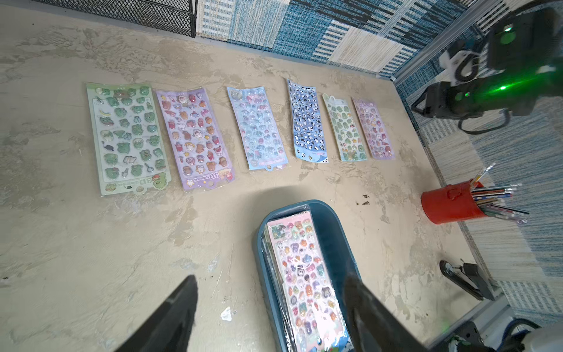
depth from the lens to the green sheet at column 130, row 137 Approx. 32.9 centimetres.
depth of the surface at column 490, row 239 Approx. 58.1 centimetres.
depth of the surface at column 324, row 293 Approx. 33.2 centimetres.
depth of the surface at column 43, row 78 Approx. 31.1 centimetres.
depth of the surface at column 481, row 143 Approx. 58.8 centimetres.
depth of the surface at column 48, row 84 Approx. 31.1 centimetres.
